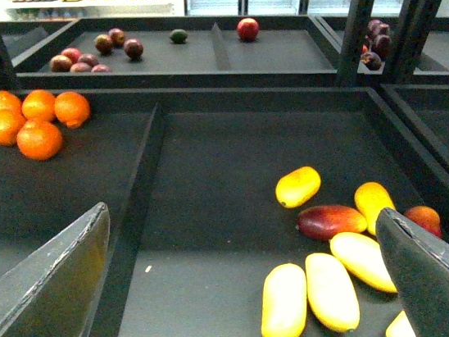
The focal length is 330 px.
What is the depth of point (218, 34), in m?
1.529
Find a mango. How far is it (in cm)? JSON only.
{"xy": [300, 184], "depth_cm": 63.8}
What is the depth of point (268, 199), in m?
0.667
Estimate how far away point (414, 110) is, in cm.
93.7
